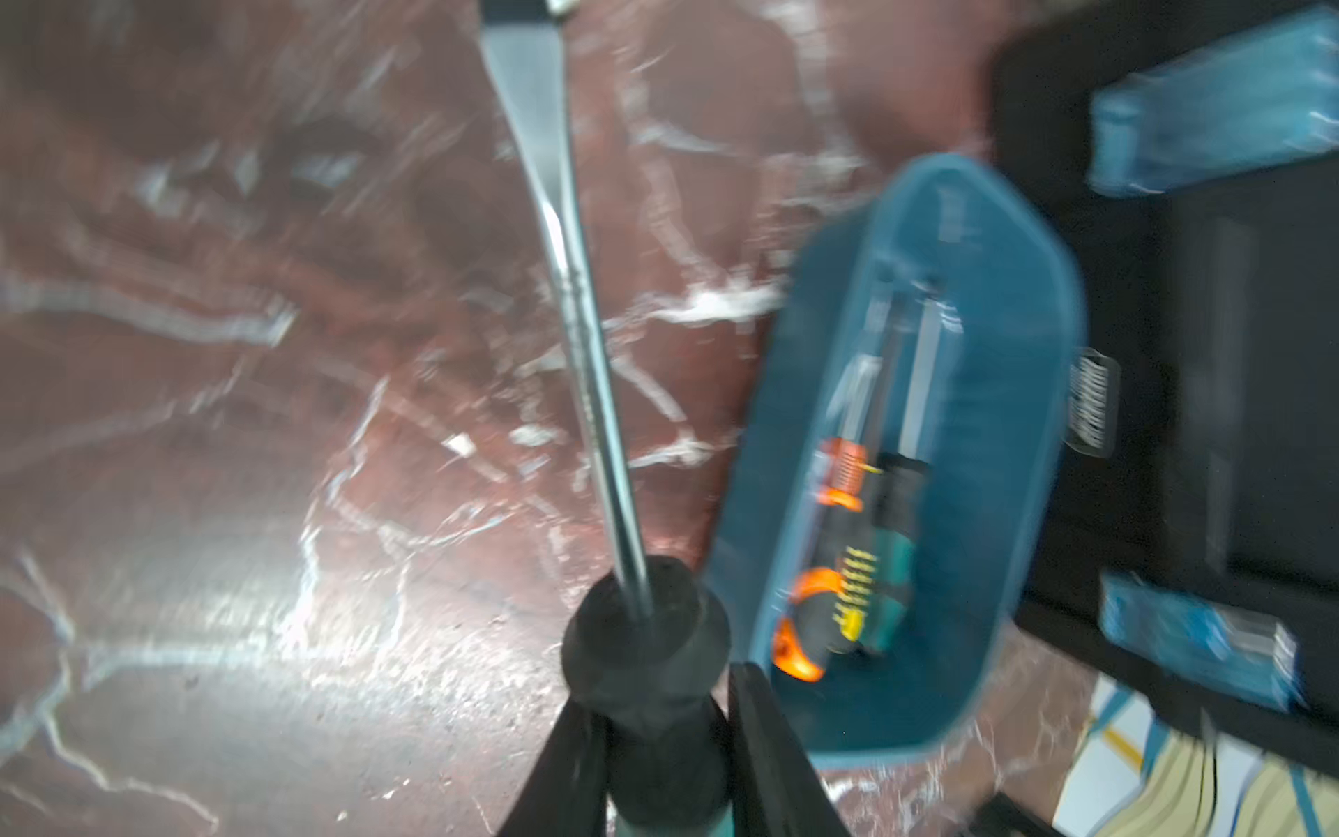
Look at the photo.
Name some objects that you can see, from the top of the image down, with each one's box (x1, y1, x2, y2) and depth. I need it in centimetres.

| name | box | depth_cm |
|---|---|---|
| blue plastic bin | [704, 155, 1086, 768] | 26.0 |
| orange black screwdriver | [773, 297, 906, 682] | 23.6 |

